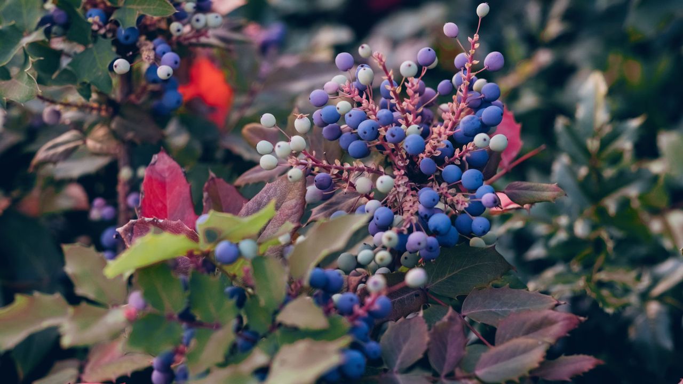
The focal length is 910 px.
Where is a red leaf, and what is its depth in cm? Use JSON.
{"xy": [537, 325], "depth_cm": 41.9}
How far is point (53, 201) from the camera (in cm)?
59.2
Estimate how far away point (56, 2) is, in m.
0.50
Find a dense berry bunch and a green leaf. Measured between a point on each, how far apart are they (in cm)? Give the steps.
Dense berry bunch: at (410, 150), depth ≈ 42.6 cm
Green leaf: at (503, 303), depth ≈ 44.2 cm
Gap in the image plane ≈ 8.8 cm
Depth gap = 44.2 − 42.6 = 1.6 cm
Distance = √(gap in the image plane² + depth gap²) = √(8.8² + 1.6²) = 8.9 cm
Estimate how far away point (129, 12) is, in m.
0.48
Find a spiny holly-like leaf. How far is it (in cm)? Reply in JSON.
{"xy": [150, 252], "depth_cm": 37.4}
